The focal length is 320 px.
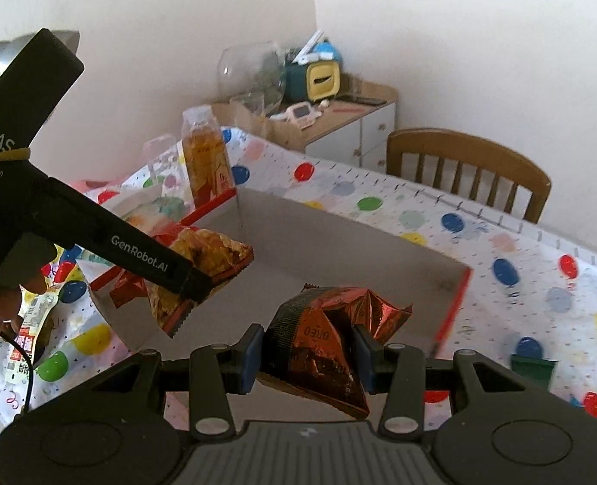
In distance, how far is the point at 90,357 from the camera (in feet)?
0.972

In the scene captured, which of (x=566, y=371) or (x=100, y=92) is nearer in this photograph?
(x=566, y=371)

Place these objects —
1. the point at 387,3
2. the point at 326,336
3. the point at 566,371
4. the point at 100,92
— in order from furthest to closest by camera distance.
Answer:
the point at 387,3 → the point at 100,92 → the point at 566,371 → the point at 326,336

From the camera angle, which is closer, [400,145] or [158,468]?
[158,468]

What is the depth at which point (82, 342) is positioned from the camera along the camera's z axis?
0.297 metres

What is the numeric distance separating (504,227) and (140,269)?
1.670ft

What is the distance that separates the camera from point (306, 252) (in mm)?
356

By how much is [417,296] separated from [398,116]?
99.3 centimetres

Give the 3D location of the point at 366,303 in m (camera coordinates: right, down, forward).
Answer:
(0.028, 0.025, 0.129)

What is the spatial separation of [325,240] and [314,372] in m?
0.224

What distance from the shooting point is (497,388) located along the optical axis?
0.067 meters

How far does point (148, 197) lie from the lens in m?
0.414

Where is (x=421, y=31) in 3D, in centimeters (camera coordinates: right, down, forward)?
(40.7, -71.8, 86.0)

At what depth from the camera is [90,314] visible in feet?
1.137

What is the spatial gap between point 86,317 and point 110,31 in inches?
24.78

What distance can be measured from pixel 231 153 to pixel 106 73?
0.375 metres

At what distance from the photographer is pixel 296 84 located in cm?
90.0

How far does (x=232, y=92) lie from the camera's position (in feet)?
2.550

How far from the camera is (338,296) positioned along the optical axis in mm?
128

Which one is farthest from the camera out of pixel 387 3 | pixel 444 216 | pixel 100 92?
pixel 387 3

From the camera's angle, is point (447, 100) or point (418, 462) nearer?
point (418, 462)

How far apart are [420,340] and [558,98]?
0.970 meters

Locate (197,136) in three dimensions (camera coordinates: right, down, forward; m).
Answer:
(-0.144, -0.151, 0.428)
